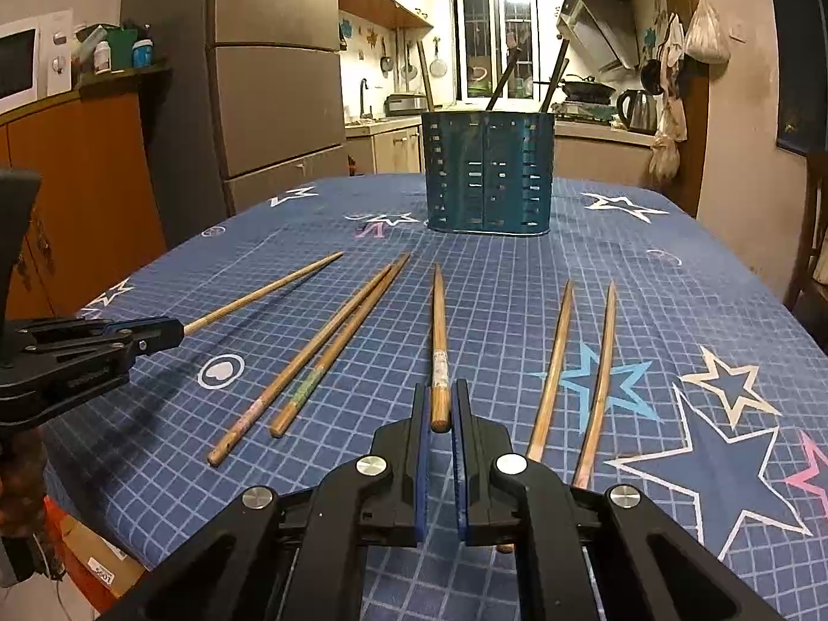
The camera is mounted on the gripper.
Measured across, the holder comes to 140 mm.
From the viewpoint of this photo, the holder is 388 mm away.
